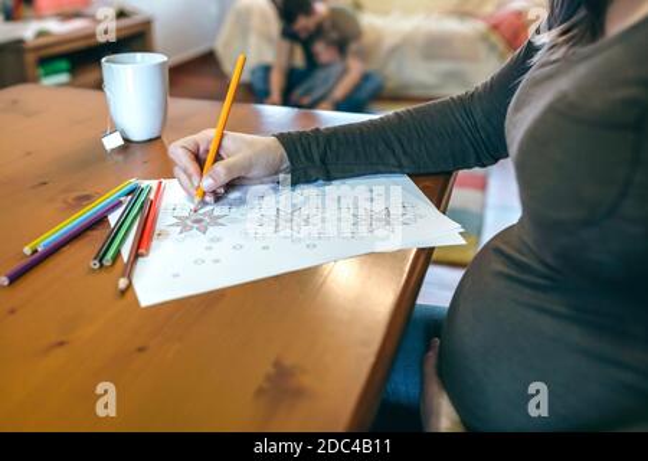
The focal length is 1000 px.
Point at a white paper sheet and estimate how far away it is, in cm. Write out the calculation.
Location: (281, 234)
Edge pixels: (123, 254), (434, 208)
Span in the image = √((434 − 123)² + (254 − 208)²) = 314 px
Physical span ≈ 29.5 cm
Depth = focal length × physical span ÷ span in the image = 1000 × 29.5 ÷ 314 = 93.9 cm
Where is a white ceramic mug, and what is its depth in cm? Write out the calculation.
Location: (137, 94)
Edge pixels: (131, 54), (143, 140)
Span in the image = √((143 − 131)² + (140 − 54)²) = 87 px
Physical span ≈ 10.2 cm
Depth = focal length × physical span ÷ span in the image = 1000 × 10.2 ÷ 87 = 117.2 cm
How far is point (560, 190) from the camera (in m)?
0.814
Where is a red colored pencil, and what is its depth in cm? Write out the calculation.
Location: (151, 222)
Edge pixels: (141, 255), (162, 182)
Span in the image = √((162 − 141)² + (255 − 182)²) = 76 px
Physical span ≈ 6.9 cm
Depth = focal length × physical span ÷ span in the image = 1000 × 6.9 ÷ 76 = 90.8 cm
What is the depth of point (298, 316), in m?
0.815
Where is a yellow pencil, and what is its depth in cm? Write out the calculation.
Location: (221, 126)
Edge pixels: (195, 211), (244, 55)
Span in the image = √((244 − 195)² + (211 − 55)²) = 164 px
Physical span ≈ 17.3 cm
Depth = focal length × physical span ÷ span in the image = 1000 × 17.3 ÷ 164 = 105.5 cm
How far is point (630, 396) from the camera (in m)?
0.835
